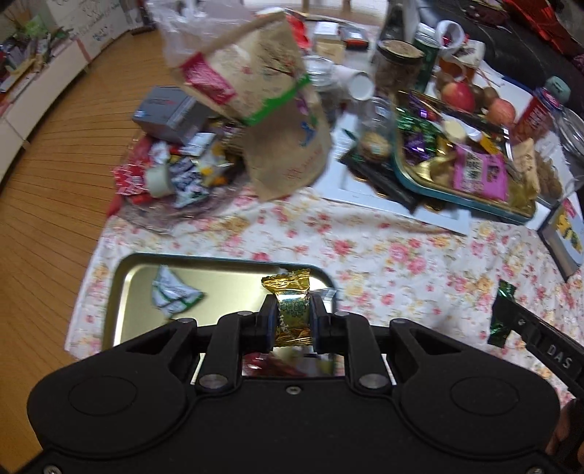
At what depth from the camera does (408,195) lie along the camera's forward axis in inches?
14.12

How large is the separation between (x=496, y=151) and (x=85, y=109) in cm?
172.0

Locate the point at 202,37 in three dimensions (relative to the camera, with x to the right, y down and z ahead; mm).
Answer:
(-120, -259, 266)

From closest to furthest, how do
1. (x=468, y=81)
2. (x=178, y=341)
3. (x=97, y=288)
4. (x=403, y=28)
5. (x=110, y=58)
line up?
(x=178, y=341) → (x=97, y=288) → (x=403, y=28) → (x=468, y=81) → (x=110, y=58)

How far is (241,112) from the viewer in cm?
28.4

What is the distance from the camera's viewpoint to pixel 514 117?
396 mm

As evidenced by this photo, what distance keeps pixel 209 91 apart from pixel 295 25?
15.31 inches

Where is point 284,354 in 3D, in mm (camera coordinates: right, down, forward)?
(-12, 141, 305)

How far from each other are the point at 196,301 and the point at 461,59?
756mm

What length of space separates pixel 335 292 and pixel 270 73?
0.912 feet

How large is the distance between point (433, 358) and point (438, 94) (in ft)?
1.992

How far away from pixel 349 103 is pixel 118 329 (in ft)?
1.758

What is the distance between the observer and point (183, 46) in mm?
267

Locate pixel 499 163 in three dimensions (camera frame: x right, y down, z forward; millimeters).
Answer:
(324, -117, 330)

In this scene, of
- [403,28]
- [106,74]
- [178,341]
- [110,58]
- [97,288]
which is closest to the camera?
[178,341]

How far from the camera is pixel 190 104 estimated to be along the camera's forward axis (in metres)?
0.348

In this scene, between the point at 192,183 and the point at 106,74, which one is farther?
the point at 106,74

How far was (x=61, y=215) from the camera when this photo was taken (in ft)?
2.508

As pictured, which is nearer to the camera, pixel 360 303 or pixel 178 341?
pixel 178 341

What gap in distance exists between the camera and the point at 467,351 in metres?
0.065

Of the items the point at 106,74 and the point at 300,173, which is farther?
the point at 106,74

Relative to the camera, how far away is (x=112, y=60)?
1.255m

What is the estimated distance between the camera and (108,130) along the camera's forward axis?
921 mm
